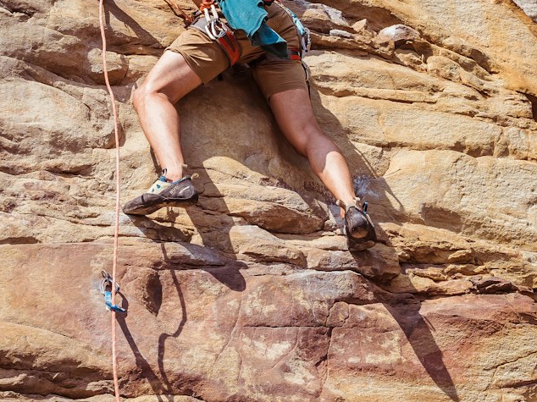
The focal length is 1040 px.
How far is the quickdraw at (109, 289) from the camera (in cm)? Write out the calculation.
Opposite edges: (104, 269), (117, 313)
Physical size ≈ 21.5 cm
Size in the image = √((117 - 104)² + (313 - 269)²) = 46 px
Distance = focal length × physical size / size in the image = 1040 × 21.5 / 46 = 486.1 cm
